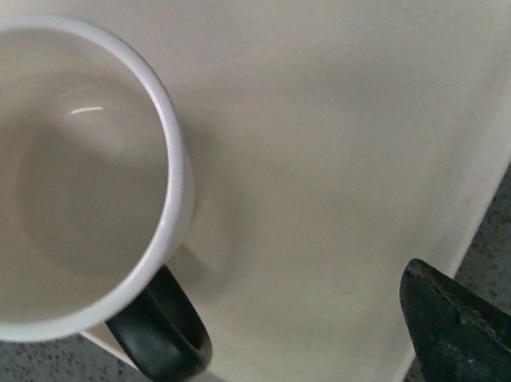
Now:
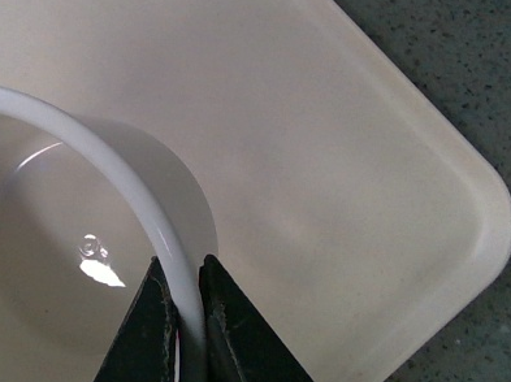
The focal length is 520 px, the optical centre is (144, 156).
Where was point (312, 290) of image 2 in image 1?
[384, 140]
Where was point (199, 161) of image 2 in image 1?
[224, 67]
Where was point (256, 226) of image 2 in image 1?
[303, 103]
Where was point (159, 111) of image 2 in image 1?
[168, 38]
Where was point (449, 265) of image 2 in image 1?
out of view
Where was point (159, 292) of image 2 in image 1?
on the gripper
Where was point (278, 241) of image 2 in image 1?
[330, 107]
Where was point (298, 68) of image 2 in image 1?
out of view
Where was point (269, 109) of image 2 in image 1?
out of view
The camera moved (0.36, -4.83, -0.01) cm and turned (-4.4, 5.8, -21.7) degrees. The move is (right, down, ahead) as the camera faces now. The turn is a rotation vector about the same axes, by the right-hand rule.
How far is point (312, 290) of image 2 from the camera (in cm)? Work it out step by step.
Match in image 1: (384, 140)
Lens distortion: small
Without the rotation = (384, 140) rotated by (4.4, -5.8, 21.7) degrees = (320, 179)
Parallax in y = 179 - 290 = -111 px
Pixels from centre = 179 - 156 = 23 px
Depth = (focal length * move down - pixels from centre * move ahead) / parallax = (520 * (-4.83) - 23 * (-0.01)) / (-111) = (-2511.6 - (-0.23)) / (-111) = -2511.37 / (-111) = 22.6 cm
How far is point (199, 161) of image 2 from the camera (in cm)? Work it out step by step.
Match in image 1: (224, 67)
Lens distortion: small
Without the rotation = (224, 67) rotated by (4.4, -5.8, 21.7) degrees = (207, 54)
Parallax in y = 54 - 161 = -107 px
Pixels from centre = 54 - 156 = -102 px
Depth = (focal length * move down - pixels from centre * move ahead) / parallax = (520 * (-4.83) - (-102) * (-0.01)) / (-107) = (-2511.6 - 1.02) / (-107) = -2512.62 / (-107) = 23.5 cm
